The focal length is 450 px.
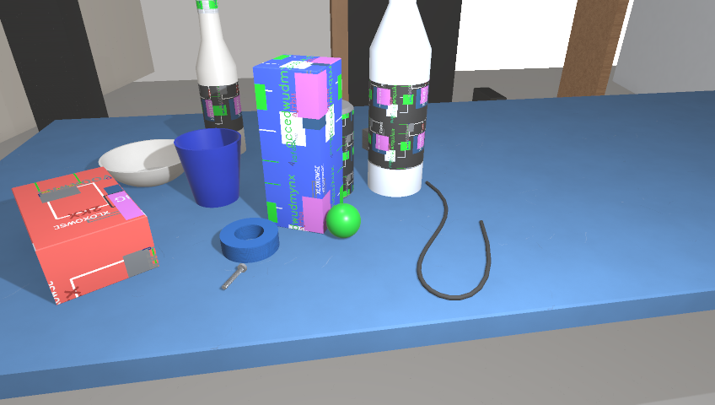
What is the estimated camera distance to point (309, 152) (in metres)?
0.48

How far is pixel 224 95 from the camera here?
688mm

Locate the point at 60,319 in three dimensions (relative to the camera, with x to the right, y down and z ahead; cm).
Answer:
(-26.4, 10.4, 40.2)

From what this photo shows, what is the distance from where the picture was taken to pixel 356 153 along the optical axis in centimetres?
74.6

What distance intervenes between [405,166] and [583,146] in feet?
1.25

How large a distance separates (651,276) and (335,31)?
2201 mm

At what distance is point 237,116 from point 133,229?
0.32 m

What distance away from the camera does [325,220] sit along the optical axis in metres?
0.53

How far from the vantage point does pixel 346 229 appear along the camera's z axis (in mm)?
499

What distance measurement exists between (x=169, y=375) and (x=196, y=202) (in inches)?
10.25

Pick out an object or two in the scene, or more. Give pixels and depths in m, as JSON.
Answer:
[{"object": "bolt", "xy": [229, 281], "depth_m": 0.440}, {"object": "bottle", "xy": [217, 74], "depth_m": 0.670}, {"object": "bowl", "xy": [143, 161], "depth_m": 0.685}, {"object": "cup", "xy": [212, 165], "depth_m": 0.548}]

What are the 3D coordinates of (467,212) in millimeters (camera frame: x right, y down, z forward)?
(140, 12, 575)

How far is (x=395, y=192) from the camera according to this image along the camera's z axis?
1.995 ft

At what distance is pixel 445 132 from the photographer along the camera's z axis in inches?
33.02

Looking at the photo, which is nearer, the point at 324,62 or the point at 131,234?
the point at 131,234

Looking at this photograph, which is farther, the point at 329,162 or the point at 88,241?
the point at 329,162

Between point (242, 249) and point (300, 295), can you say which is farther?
point (242, 249)

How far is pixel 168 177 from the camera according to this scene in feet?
2.03
